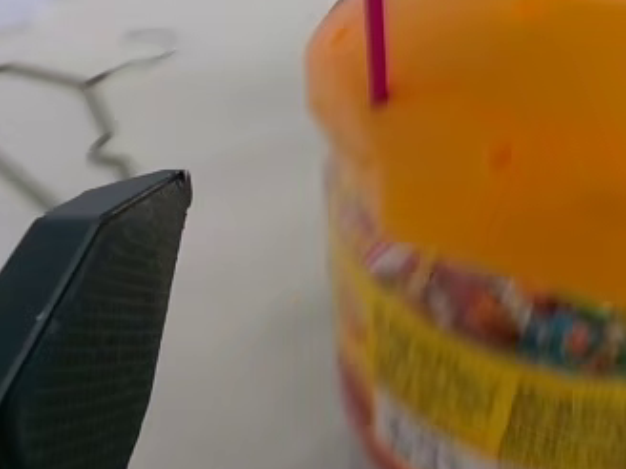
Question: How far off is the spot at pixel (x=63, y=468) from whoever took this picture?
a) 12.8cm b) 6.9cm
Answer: b

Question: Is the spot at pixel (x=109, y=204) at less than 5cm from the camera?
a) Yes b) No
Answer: b

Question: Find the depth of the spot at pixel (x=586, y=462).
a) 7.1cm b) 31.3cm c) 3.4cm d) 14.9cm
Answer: d

